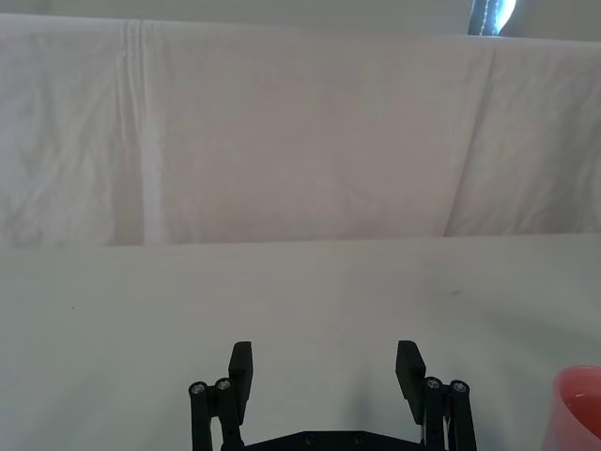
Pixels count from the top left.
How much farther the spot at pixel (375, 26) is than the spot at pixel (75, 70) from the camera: 0.109 m.
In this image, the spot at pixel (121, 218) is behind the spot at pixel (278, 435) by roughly 0.298 m.
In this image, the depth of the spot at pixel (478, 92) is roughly 0.559 m.
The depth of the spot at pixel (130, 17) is 0.541 m.
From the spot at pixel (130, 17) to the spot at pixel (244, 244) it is 0.373 m.
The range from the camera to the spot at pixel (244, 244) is 0.558 m.
